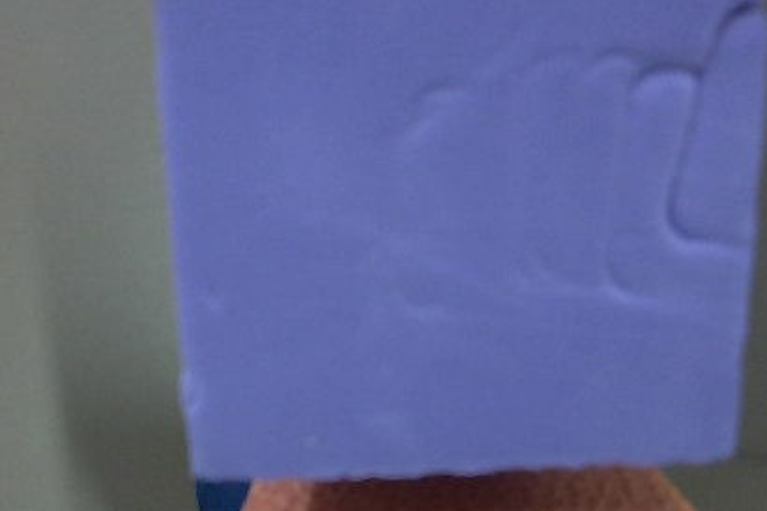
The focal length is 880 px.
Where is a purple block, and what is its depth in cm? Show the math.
Pixel: (463, 165)
Edges: (173, 207), (754, 207)
Size in the image = 754 − 173 = 581 px
Real size ≈ 5.1 cm
Depth = focal length × real size / size in the image = 880 × 5.1 / 581 = 7.7 cm
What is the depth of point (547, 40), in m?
0.07
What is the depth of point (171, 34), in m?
0.07
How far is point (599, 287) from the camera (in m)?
0.08
